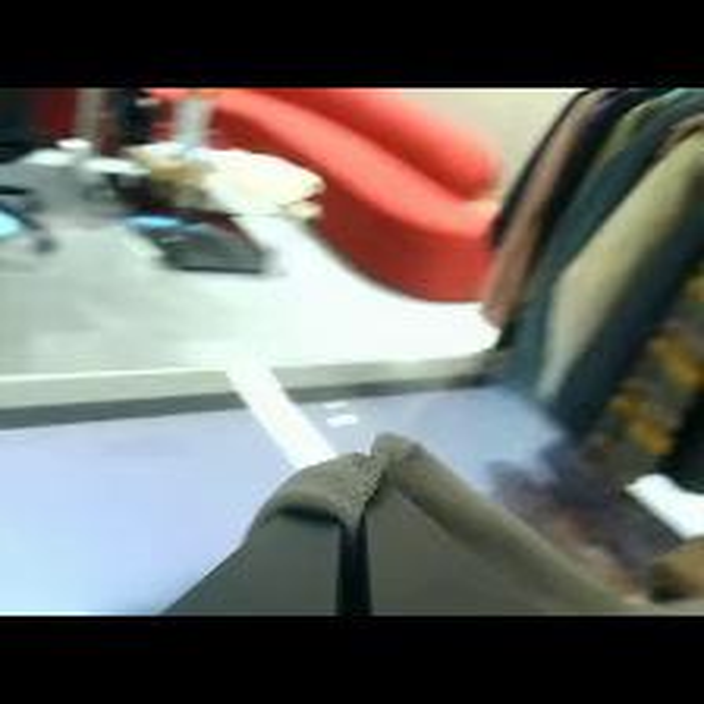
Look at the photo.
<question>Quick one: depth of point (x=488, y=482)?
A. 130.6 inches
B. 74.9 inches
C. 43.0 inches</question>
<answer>C</answer>
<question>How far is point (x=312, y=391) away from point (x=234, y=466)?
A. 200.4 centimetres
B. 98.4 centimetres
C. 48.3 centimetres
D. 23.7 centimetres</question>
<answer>D</answer>
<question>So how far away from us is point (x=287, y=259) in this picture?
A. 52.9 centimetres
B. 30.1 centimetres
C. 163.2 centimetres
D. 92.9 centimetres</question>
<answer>C</answer>
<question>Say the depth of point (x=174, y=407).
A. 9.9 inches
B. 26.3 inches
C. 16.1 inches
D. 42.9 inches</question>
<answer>D</answer>
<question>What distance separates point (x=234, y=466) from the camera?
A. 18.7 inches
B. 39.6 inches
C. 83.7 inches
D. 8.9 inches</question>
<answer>B</answer>
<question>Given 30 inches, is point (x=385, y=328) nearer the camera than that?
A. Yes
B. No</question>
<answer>B</answer>
